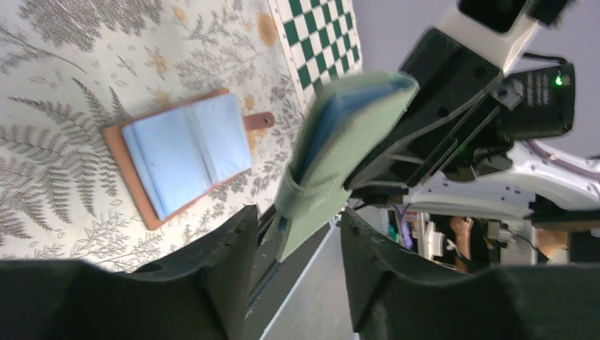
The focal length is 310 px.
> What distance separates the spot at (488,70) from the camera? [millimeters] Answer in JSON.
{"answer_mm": 191}
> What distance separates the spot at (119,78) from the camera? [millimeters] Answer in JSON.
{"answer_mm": 266}
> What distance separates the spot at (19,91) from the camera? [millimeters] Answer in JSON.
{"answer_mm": 210}
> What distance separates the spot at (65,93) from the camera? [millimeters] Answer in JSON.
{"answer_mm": 233}
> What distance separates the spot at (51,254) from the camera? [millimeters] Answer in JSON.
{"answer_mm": 227}
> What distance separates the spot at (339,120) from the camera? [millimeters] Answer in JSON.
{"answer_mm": 121}
